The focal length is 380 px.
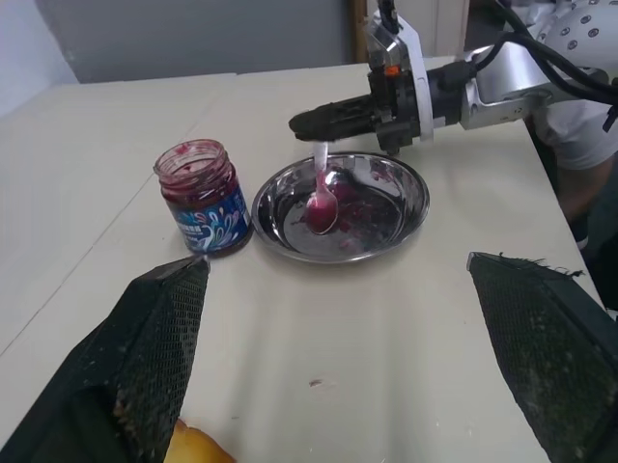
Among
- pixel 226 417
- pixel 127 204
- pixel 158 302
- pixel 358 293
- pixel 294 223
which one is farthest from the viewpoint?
pixel 127 204

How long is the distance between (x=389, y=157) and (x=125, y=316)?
0.286 metres

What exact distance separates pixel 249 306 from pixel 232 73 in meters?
0.496

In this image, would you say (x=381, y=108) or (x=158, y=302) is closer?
(x=158, y=302)

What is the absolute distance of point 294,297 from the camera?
265 mm

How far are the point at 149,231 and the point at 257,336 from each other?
162mm

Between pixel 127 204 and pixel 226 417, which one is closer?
pixel 226 417

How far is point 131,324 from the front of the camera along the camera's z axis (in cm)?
6.4

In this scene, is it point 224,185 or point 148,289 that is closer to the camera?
point 148,289

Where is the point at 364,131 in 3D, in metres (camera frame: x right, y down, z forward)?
(0.048, -0.088, 0.322)

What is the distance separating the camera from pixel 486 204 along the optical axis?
307mm

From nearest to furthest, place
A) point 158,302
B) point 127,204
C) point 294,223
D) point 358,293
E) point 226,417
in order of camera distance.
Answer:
1. point 158,302
2. point 226,417
3. point 358,293
4. point 294,223
5. point 127,204

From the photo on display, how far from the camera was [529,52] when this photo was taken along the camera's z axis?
255 mm

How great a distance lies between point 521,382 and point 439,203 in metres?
0.252

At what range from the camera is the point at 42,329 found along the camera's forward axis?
276 mm

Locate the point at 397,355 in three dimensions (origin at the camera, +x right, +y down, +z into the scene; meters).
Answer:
(0.052, 0.070, 0.222)

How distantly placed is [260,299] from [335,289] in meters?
0.053

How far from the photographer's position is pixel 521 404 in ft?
0.254

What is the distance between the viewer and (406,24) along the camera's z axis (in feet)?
0.950

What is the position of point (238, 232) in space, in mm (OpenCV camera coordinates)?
(-53, -2, 294)

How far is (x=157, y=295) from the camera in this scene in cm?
7.1

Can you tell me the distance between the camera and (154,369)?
0.218 ft
